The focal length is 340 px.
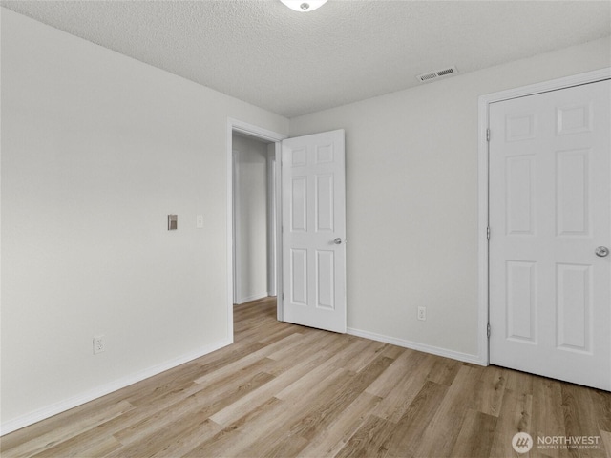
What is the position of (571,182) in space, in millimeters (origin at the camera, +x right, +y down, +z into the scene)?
(1842, -321, 2344)

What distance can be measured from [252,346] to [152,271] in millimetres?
1169

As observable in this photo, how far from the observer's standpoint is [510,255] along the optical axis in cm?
260

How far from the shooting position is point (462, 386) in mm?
2369

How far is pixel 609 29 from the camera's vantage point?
2.14 meters

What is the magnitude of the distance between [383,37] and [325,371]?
2.43 metres

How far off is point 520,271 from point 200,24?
281cm

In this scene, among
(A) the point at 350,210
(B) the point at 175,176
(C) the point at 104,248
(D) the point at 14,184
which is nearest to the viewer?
(D) the point at 14,184

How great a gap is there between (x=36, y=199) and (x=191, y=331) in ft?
4.99

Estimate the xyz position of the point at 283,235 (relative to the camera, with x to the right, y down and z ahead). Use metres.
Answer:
(-0.26, 0.07, 3.89)

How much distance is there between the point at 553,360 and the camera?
7.98ft

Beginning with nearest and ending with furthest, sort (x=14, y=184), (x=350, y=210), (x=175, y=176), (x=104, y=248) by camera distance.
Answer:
(x=14, y=184) → (x=104, y=248) → (x=175, y=176) → (x=350, y=210)

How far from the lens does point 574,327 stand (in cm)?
236

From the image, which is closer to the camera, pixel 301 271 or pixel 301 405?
pixel 301 405

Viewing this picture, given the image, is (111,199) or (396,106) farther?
(396,106)

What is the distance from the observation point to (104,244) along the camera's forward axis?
2.34 m

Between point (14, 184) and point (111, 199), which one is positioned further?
point (111, 199)

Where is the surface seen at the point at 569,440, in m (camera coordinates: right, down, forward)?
(1.40, 1.12, 1.79)

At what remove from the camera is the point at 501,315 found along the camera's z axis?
2.64 meters

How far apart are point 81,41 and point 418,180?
273cm

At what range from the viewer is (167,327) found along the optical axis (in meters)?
2.74

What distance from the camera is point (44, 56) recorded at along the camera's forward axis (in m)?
2.07

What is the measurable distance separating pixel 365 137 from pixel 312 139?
0.58 meters
